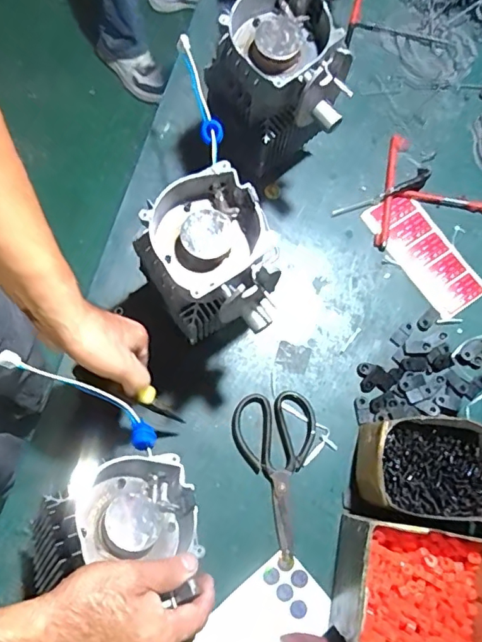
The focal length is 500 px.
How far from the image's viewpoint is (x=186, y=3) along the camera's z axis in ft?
5.12

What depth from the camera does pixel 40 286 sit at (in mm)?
415

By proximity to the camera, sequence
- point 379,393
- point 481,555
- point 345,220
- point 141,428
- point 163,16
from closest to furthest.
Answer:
1. point 141,428
2. point 481,555
3. point 379,393
4. point 345,220
5. point 163,16

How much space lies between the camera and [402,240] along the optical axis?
0.73 metres

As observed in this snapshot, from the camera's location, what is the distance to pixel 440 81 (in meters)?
0.81

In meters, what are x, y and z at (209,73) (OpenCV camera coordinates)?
(-0.041, -0.298, 0.629)

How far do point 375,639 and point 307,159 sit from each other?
618 millimetres

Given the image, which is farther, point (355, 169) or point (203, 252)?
point (355, 169)

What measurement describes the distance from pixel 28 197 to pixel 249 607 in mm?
511

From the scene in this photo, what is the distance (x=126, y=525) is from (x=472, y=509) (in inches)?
15.69

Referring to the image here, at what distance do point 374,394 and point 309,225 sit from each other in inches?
9.96

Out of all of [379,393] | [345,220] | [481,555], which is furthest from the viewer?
[345,220]

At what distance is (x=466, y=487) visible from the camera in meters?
0.58

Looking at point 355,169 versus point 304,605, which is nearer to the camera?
point 304,605

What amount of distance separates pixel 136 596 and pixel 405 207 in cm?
61.7

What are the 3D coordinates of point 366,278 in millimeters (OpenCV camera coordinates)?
(171, -54, 704)

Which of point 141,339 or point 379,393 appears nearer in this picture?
point 141,339

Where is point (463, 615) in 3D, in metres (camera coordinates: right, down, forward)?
(0.245, 0.330, 0.544)

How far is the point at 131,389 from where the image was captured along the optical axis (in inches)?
19.55

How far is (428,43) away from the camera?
82.8 cm

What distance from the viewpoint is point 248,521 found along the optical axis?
1.969 ft

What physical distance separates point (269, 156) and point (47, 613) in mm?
567

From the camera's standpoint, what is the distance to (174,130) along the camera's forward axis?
0.75 meters
